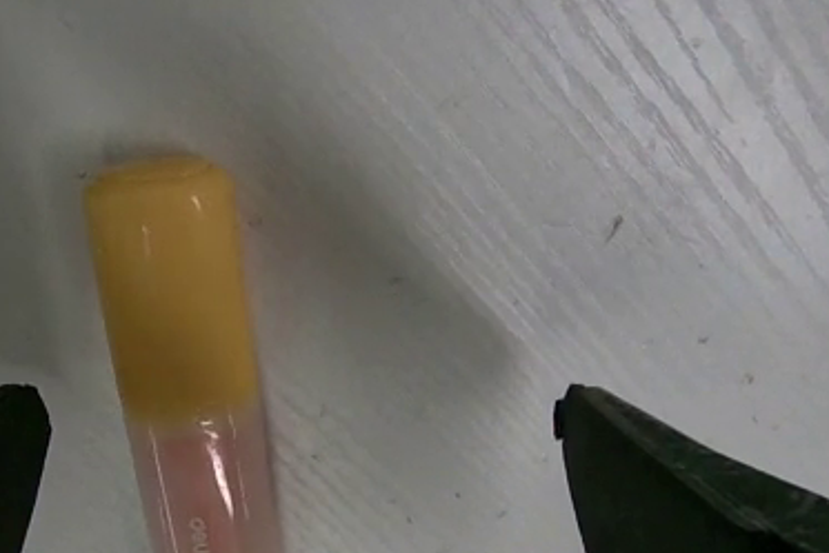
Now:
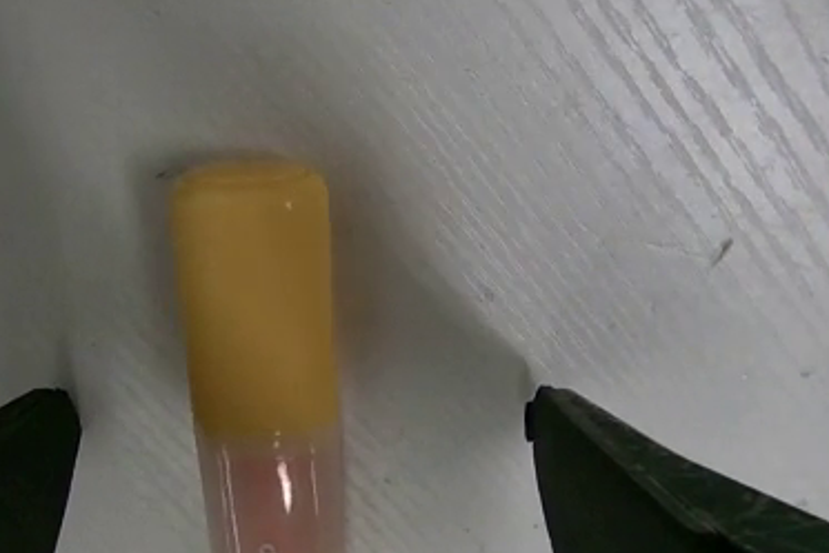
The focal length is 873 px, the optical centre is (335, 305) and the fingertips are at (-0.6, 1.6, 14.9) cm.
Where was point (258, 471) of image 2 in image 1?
[184, 451]
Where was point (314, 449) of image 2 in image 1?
[235, 428]
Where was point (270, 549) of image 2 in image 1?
[199, 523]
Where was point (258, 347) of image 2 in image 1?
[176, 333]
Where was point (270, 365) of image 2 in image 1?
[187, 349]
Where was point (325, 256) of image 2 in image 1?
[234, 245]
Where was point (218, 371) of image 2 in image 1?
[139, 359]
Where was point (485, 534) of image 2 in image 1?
[414, 504]
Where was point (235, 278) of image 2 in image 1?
[149, 268]
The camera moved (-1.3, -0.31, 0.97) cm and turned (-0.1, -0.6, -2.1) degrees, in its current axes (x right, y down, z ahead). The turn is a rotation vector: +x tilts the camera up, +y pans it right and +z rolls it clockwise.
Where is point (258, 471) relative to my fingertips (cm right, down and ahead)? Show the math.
Same point in image 1: (184, 451)
Lens distortion: small
Without the rotation = (184, 451) rotated by (0.1, 0.6, 2.1) degrees = (188, 444)
Parallax in x = 188 - 258 = -70 px
Pixels from centre = 188 - 335 = -147 px
Depth = (focal length × move right - pixels from centre × move ahead) / parallax = (873 × (-1.3) - (-147) × 0.97) / (-70) = (-1134.9 - (-142.59)) / (-70) = -992.31 / (-70) = 14.2 cm
Right of the camera = (x - centre x) × depth / focal length = (258 - 335) × 14.2 / 873 = -1.3 cm
Down from the camera = (y - centre y) × depth / focal length = (471 - 305) × 14.2 / 873 = 2.7 cm
From the fingertips = (right, down, depth) - fingertips = (-1.3, 2.7, 14.2) - (-0.6, 1.6, 14.9) = (-0.7, 1.1, -0.7) cm
Between the fingers? yes
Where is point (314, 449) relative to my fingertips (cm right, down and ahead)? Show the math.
Same point in image 1: (235, 428)
Lens distortion: small
Without the rotation = (235, 428) rotated by (0.1, 0.6, 2.1) degrees = (240, 423)
Parallax in x = 240 - 314 = -74 px
Pixels from centre = 240 - 335 = -95 px
Depth = (focal length × move right - pixels from centre × move ahead) / parallax = (873 × (-1.3) - (-95) × 0.97) / (-74) = (-1134.9 - (-92.15)) / (-74) = -1042.75 / (-74) = 14.1 cm
Right of the camera = (x - centre x) × depth / focal length = (314 - 335) × 14.1 / 873 = -0.3 cm
Down from the camera = (y - centre y) × depth / focal length = (449 - 305) × 14.1 / 873 = 2.3 cm
From the fingertips = (right, down, depth) - fingertips = (-0.3, 2.3, 14.1) - (-0.6, 1.6, 14.9) = (0.3, 0.7, -0.8) cm
Between the fingers? yes
